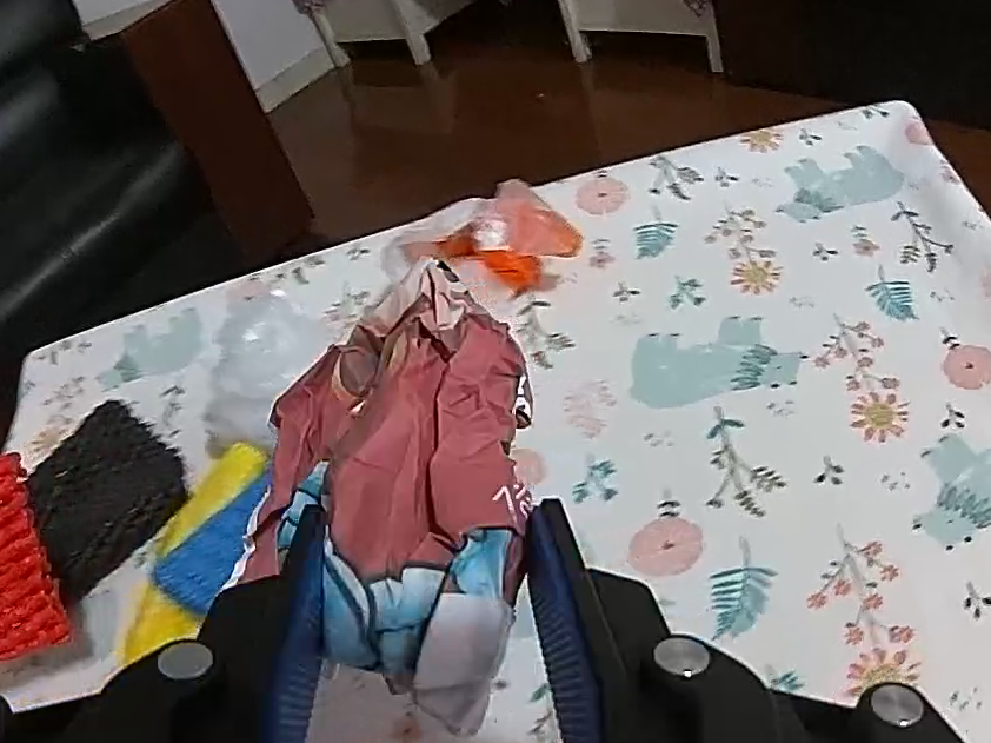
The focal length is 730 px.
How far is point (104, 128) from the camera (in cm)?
131.5
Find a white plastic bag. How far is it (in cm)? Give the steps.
Position in the image: (266, 343)
Endpoints: (214, 448), (292, 302)
Span in pixels = √((292 − 214)² + (448 − 302)²) = 166 px
Real span ≈ 6.5 cm
Distance from the camera = focal length × real span ÷ span in pixels = 730 × 6.5 ÷ 166 = 28.6 cm
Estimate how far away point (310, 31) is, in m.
2.082
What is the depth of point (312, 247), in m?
1.371
